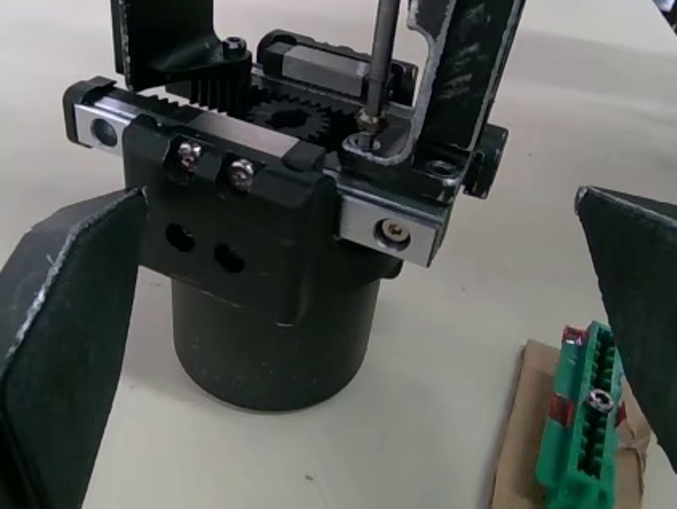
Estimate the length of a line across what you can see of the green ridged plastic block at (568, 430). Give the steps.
Actual size: about 1.4 cm
Edges: (544, 429), (614, 434)
Apparent size = sqrt((614 - 544)^2 + (434 - 429)^2) = 70 px
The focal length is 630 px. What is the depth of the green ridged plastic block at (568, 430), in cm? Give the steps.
Depth = focal length * actual size / apparent size = 630 * 1.4 / 70 = 12.6 cm
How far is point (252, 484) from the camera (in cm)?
12.8
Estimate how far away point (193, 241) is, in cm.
11.3
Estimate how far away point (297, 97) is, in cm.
13.4
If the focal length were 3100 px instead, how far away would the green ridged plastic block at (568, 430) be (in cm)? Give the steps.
Depth = focal length * actual size / apparent size = 3100 * 1.4 / 70 = 62.0 cm
